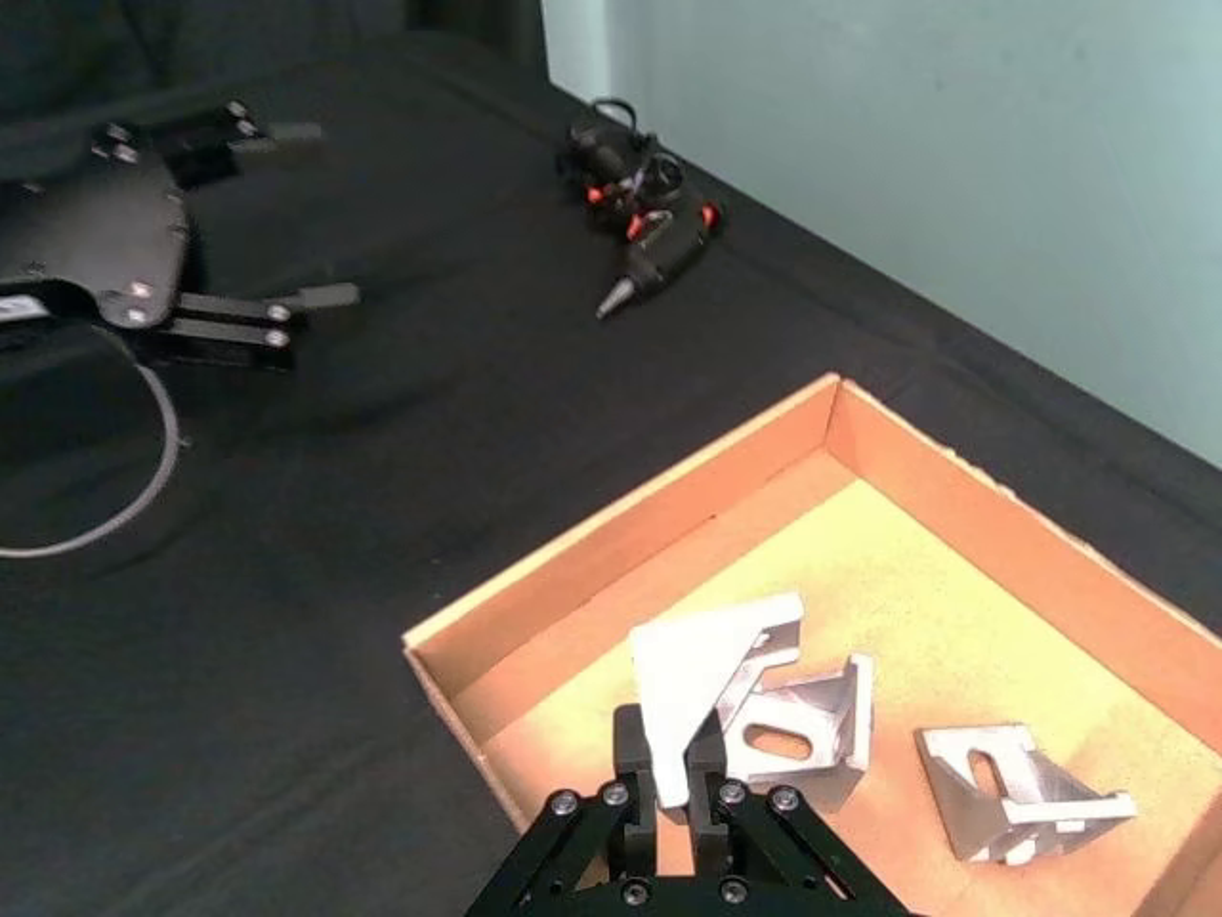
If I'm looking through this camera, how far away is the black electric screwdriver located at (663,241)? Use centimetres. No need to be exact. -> 41 centimeters
